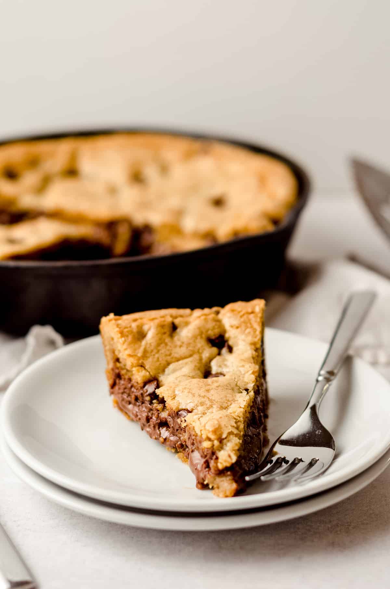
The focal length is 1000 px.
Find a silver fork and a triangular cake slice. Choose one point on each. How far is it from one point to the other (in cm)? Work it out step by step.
Silver fork: at (308, 428), depth: about 52.5 cm
Triangular cake slice: at (194, 386), depth: about 52.2 cm
Difference across the image: about 6.4 cm
Depth difference = 52.5 - 52.2 = 0.3 cm
Total distance = sqrt(difference across the image^2 + depth difference^2) = sqrt(6.4^2 + 0.3^2) = 6.4 cm
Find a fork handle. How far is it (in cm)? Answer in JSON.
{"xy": [342, 341], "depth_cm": 60.4}
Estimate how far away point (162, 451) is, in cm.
52.7
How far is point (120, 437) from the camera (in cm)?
54.2
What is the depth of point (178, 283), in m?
0.67
